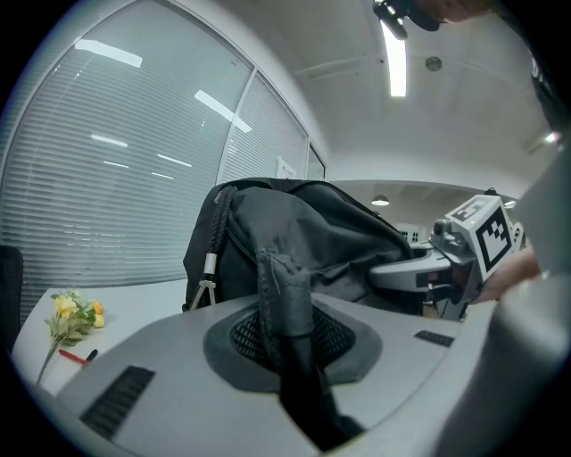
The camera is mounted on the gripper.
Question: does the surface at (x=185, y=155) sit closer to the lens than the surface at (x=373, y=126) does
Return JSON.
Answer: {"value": true}

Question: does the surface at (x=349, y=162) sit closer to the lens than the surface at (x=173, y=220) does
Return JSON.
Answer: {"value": false}

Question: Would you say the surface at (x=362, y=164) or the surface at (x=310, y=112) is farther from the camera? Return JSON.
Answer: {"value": "surface at (x=362, y=164)"}

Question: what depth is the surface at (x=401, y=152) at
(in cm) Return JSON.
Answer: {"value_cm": 182}

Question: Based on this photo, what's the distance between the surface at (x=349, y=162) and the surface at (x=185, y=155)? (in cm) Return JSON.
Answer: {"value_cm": 265}

